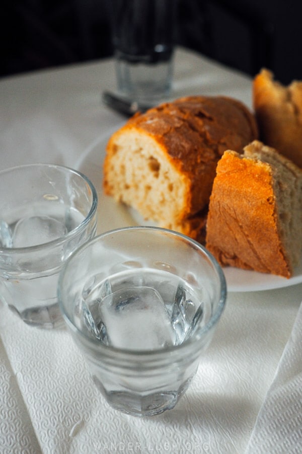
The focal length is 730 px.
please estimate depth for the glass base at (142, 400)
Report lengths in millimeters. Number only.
331

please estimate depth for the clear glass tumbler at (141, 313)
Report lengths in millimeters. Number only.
349

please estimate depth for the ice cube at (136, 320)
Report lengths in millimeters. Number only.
345

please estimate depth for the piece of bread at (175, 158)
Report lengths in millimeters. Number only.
426

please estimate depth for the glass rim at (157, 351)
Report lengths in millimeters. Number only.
300

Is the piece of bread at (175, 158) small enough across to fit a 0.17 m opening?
yes

